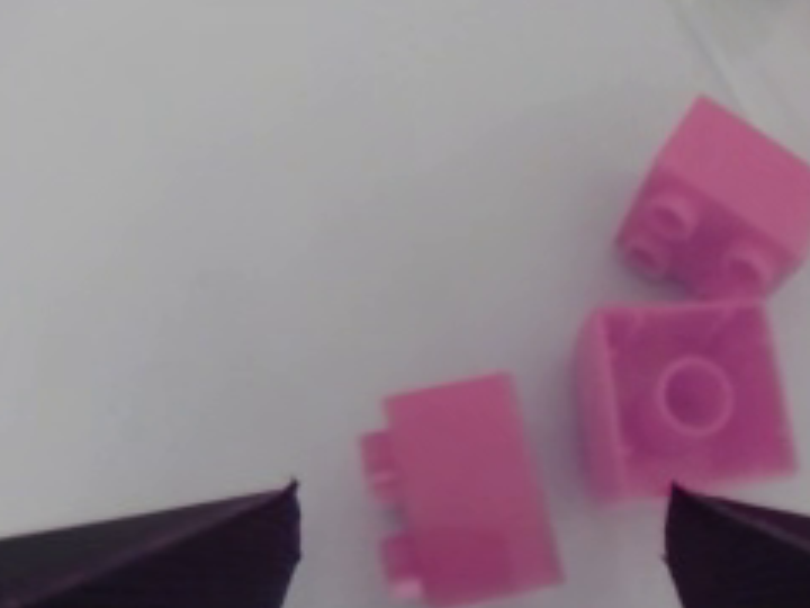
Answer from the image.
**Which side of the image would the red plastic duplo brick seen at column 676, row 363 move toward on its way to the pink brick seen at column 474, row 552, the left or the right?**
left

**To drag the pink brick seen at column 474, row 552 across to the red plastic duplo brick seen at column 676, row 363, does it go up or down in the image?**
up

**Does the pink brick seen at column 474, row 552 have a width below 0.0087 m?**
no

